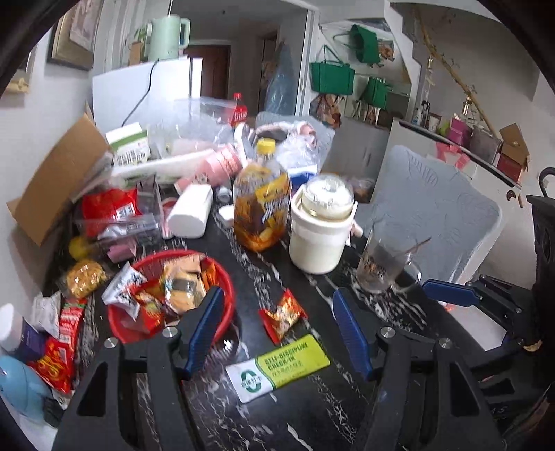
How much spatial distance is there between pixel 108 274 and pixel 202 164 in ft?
1.118

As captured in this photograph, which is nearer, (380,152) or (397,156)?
(397,156)

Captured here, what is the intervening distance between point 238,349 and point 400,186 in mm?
658

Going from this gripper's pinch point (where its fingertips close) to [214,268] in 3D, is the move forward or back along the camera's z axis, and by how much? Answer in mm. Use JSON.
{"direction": "forward", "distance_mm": 152}

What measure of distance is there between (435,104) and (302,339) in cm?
205.6

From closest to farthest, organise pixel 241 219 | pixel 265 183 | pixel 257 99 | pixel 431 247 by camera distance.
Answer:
pixel 265 183 → pixel 241 219 → pixel 431 247 → pixel 257 99

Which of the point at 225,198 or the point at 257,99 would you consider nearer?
the point at 225,198

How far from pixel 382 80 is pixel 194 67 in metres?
2.133

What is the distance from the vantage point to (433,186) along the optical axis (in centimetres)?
53.4

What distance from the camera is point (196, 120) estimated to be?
0.496m

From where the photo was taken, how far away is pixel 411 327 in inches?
11.32

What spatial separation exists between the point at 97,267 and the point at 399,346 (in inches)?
17.63

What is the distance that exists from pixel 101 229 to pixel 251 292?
0.330 meters

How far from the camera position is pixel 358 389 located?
21.1 cm

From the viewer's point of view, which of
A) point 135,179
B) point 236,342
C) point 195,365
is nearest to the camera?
point 195,365

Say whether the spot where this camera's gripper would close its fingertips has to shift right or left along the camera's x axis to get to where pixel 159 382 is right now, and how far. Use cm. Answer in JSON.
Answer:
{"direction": "left", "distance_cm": 3.8}

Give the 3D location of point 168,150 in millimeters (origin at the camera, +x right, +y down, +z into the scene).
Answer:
(-318, -251, 537)

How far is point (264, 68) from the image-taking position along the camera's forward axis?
185.7cm

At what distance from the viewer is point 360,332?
76 millimetres

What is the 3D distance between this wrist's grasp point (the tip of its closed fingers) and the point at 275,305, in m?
0.200

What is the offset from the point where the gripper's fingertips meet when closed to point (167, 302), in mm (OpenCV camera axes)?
(-134, 48, 97)

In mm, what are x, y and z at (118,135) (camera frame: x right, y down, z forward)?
(-461, -289, 445)

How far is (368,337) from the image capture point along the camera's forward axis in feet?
0.236

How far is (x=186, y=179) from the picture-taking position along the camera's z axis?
1.605 ft

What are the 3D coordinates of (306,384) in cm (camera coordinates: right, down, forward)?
(3.7, 18.9, 21.9)

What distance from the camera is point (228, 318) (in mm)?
231

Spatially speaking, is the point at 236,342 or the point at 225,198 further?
the point at 225,198
